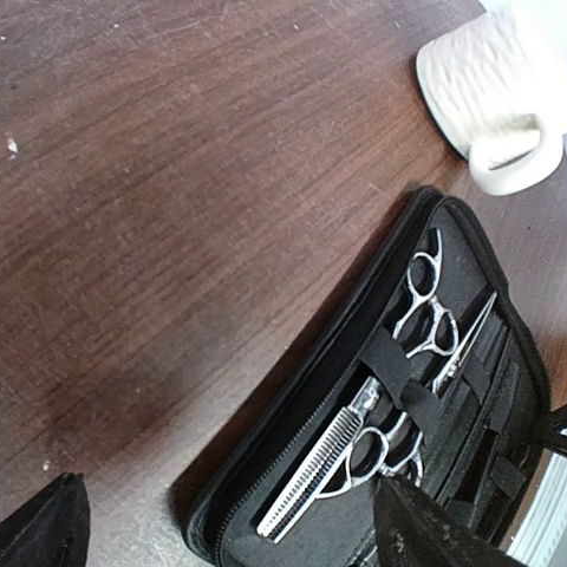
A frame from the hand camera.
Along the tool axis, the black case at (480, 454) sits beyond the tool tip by 7.7 centimeters.
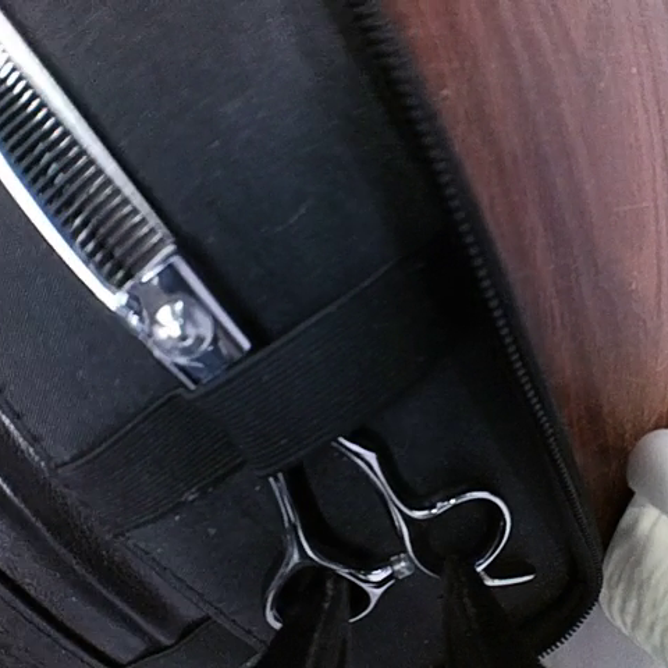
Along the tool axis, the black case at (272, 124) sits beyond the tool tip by 1.7 centimeters.
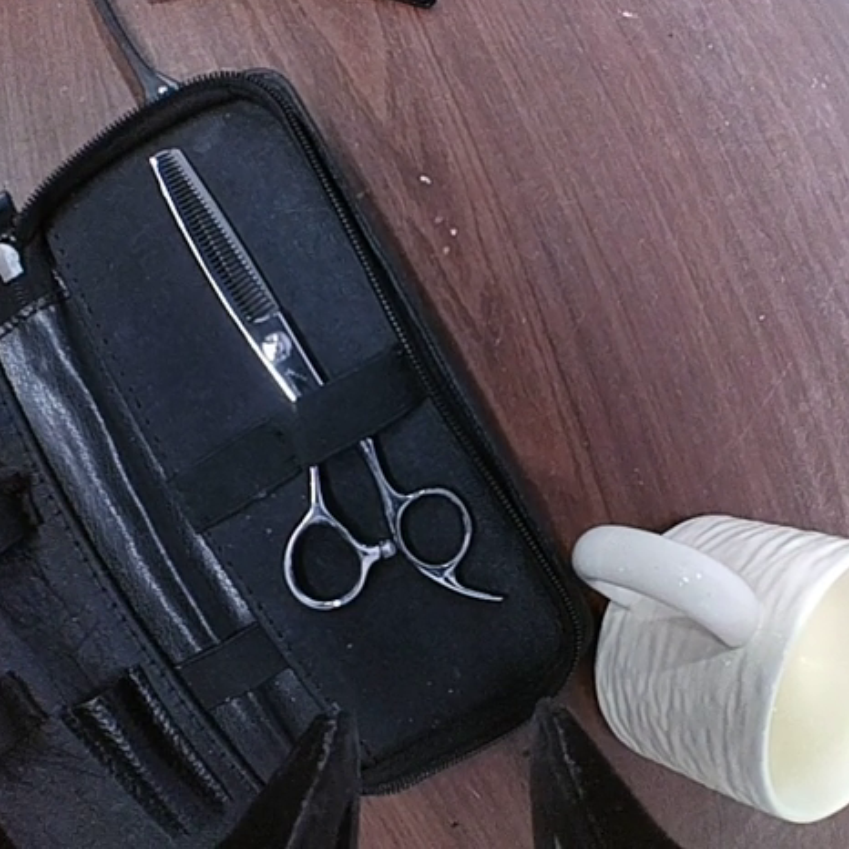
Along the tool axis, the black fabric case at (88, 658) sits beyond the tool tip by 4.5 centimeters.
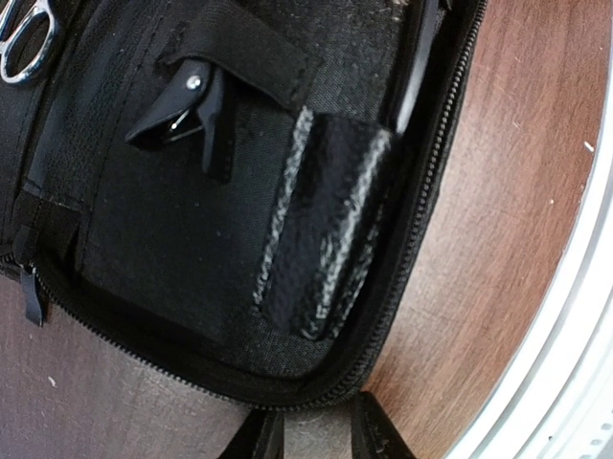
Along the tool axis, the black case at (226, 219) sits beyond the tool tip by 1.3 centimeters.
